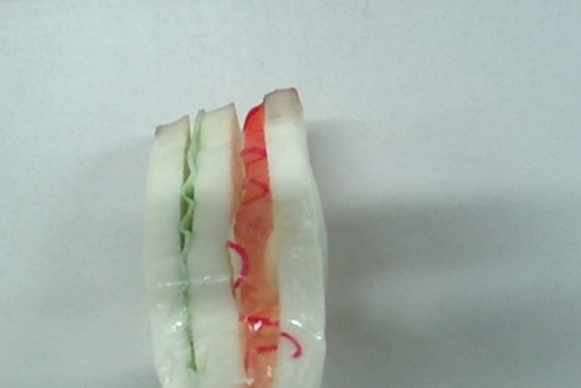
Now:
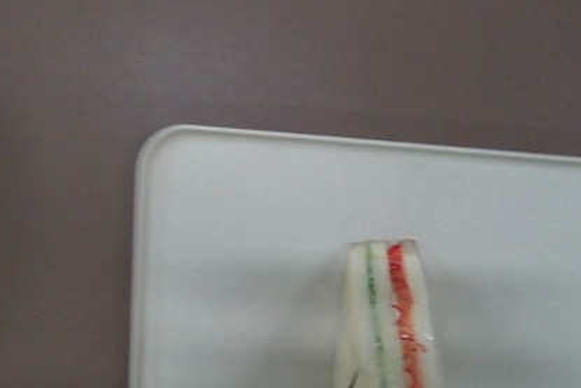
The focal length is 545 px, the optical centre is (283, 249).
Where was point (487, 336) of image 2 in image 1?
[455, 279]
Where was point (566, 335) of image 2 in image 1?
out of view
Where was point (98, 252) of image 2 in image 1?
out of view
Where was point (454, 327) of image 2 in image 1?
[394, 271]
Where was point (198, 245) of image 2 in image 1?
out of view
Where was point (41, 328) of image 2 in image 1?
out of view
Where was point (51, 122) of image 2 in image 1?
out of view
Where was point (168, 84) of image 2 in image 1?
out of view
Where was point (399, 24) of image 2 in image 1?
out of view
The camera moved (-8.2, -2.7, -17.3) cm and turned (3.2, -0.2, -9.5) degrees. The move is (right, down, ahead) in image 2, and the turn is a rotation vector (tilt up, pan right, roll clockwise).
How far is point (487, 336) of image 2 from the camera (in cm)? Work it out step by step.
In image 1: (455, 279)
Lens distortion: small
Without the rotation = (455, 279) rotated by (-3.2, 0.2, 9.5) degrees = (448, 338)
Shift in x = 448 − 487 = -39 px
Pixels from centre = 448 − 283 = 165 px
Depth = (focal length × move right − pixels from centre × move ahead) / shift = (545 × (-8.2) − 165 × (-17.3)) / (-39) = (-4469 − (-2854.5)) / (-39) = -1614.5 / (-39) = 41.4 cm
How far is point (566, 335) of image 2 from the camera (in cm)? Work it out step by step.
In image 1: out of view, so can't triangulate
Depth ≈ 41.1 cm
